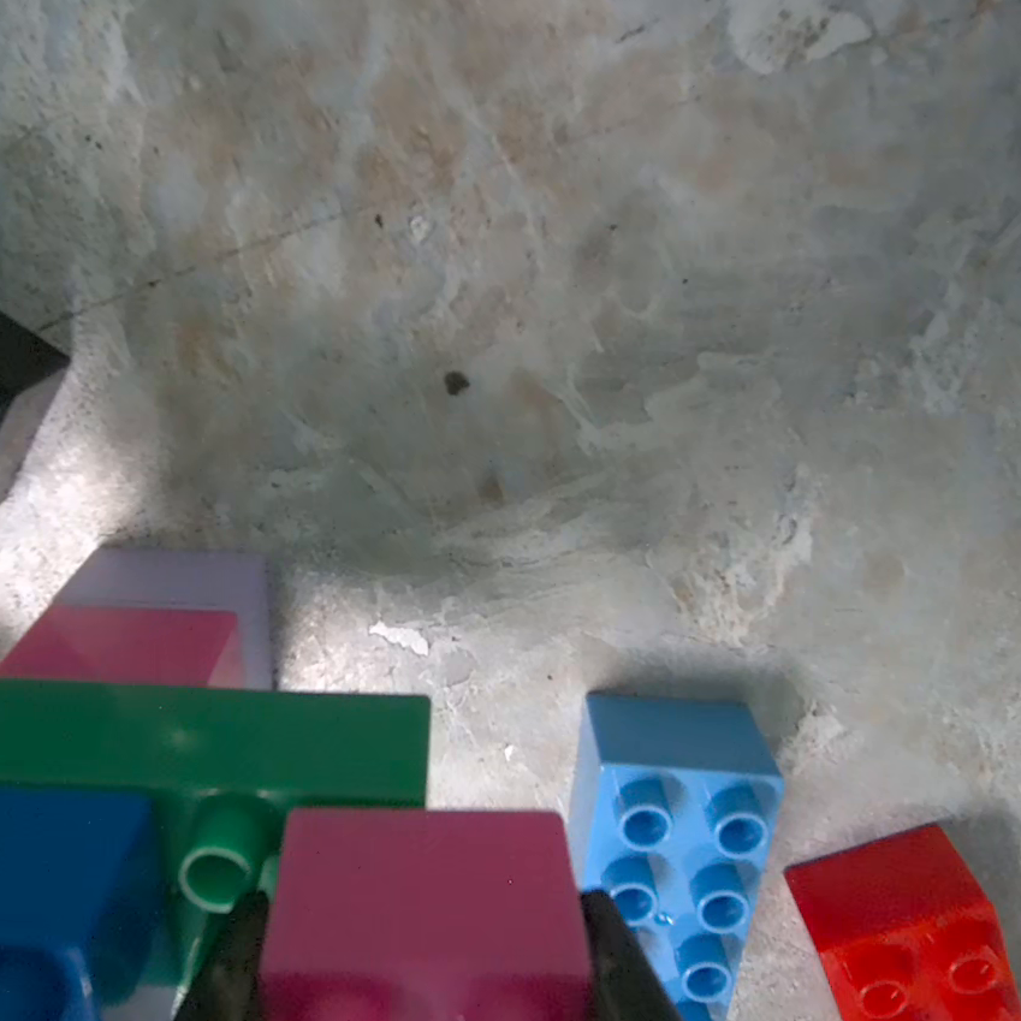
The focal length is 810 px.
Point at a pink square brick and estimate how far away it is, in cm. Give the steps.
Position in the image: (426, 954)
Edge pixels: (265, 1005), (586, 1005)
Size in the image = 586 - 265 = 321 px
Actual size: about 2.9 cm
Distance from the camera = focal length * actual size / size in the image = 810 * 2.9 / 321 = 7.3 cm
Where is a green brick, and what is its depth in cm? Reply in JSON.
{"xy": [233, 759], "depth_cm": 9.8}
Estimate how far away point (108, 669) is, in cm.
11.8
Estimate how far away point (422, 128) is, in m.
0.122
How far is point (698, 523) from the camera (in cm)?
14.3
